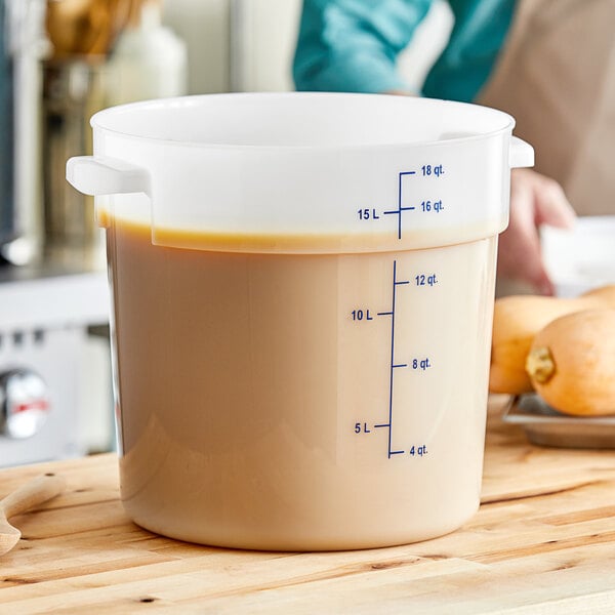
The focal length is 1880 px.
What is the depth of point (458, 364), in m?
1.42
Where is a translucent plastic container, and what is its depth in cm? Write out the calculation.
Location: (301, 311)
Endpoints: (301, 97), (301, 548)
Apparent size = 548 - 97 = 451 px
Physical size ≈ 33.0 cm
Depth = focal length × physical size / apparent size = 1880 × 33.0 / 451 = 137.6 cm
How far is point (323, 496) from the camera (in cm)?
138.5
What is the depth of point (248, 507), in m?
1.39
